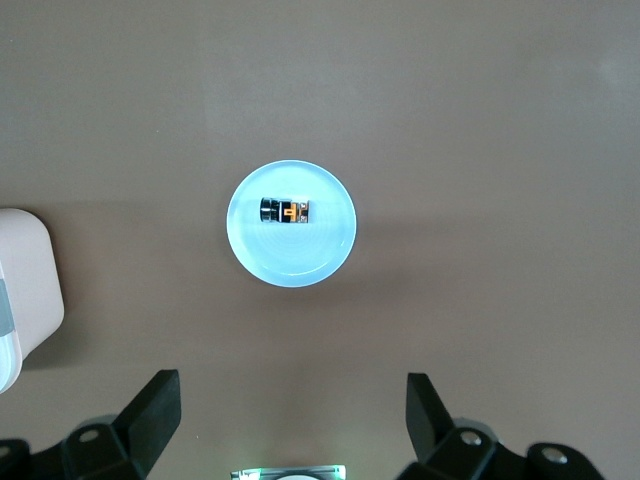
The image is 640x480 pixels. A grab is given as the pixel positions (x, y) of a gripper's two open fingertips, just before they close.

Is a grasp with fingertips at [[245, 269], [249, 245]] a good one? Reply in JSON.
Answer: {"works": false, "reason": "slips"}

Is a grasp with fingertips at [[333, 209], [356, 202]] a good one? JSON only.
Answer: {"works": true}

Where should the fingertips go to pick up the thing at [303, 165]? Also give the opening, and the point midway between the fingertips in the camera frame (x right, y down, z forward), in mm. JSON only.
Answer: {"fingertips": [[293, 266], [294, 289]], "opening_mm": 36, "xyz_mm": [-43, 55, 585]}

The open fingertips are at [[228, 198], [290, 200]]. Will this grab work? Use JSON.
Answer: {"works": false, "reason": "finger_hits_object"}

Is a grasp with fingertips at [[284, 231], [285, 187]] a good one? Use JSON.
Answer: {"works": true}

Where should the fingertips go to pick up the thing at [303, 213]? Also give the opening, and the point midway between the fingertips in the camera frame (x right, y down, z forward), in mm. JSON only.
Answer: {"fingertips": [[285, 192], [285, 225]], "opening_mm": 48, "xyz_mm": [-53, -46, 556]}

